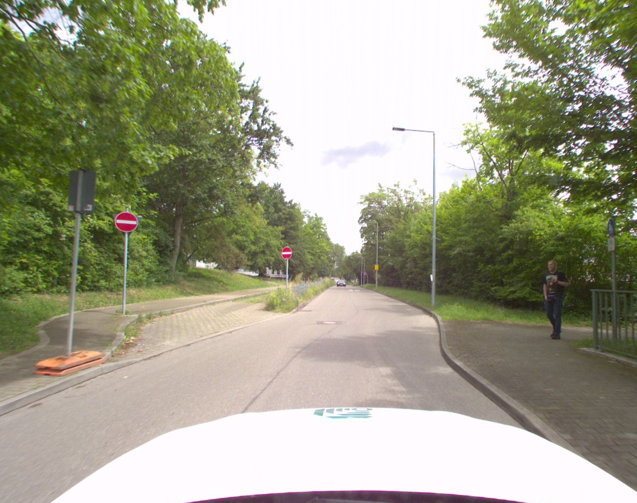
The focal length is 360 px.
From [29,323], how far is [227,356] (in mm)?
5515

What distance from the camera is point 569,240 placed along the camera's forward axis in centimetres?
1145

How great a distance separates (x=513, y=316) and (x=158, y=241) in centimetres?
1781

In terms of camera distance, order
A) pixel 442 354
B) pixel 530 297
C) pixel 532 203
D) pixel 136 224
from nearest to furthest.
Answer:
pixel 442 354, pixel 136 224, pixel 530 297, pixel 532 203

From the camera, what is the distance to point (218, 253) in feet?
95.3

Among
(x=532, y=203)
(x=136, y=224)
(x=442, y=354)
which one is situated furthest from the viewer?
(x=532, y=203)

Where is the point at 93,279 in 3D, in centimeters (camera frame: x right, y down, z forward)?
(-838, 108, 1403)

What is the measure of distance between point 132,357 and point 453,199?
19135 mm

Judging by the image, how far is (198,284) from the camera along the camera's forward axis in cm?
2411

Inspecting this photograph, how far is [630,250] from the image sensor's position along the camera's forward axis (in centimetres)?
1140

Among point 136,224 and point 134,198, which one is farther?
point 136,224

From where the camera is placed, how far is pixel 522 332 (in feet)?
28.7

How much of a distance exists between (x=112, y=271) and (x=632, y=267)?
19.1 m

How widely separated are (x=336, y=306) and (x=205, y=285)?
38.7 feet

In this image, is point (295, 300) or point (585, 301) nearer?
point (585, 301)

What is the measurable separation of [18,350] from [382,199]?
1556 inches

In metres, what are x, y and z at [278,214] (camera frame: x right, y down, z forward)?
(-7.49, -6.82, 70.76)

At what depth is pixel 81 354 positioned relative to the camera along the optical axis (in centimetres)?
566

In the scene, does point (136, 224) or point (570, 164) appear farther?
point (136, 224)

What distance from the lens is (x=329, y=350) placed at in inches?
288

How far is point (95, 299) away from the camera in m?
13.5

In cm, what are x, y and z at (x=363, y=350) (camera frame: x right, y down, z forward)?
(95, 200, 728)

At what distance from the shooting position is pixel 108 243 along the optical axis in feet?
48.9
